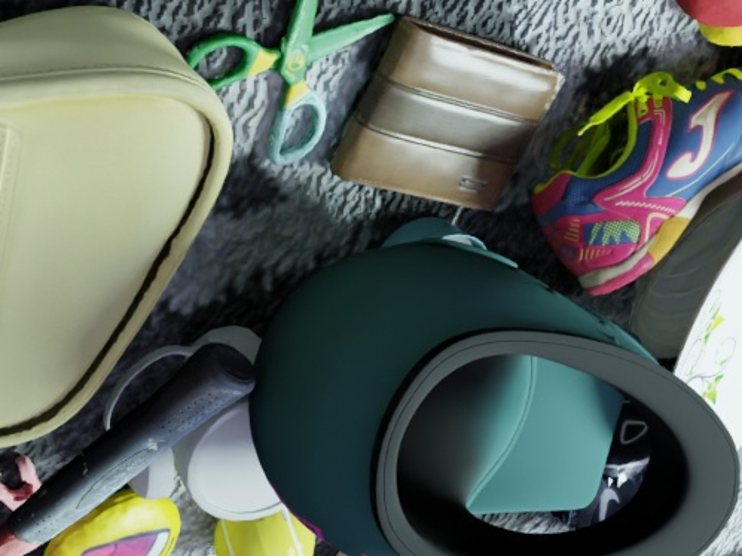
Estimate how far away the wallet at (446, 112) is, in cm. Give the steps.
Edges: (360, 92), (525, 153)
True size ≈ 10.1 cm
Size in pixels = √((525 - 360)² + (153 - 92)²) = 176 px
Focal length ≈ 1360 px
Distance = focal length · true size / size in pixels = 1360 · 10.1 / 176 = 78.0 cm
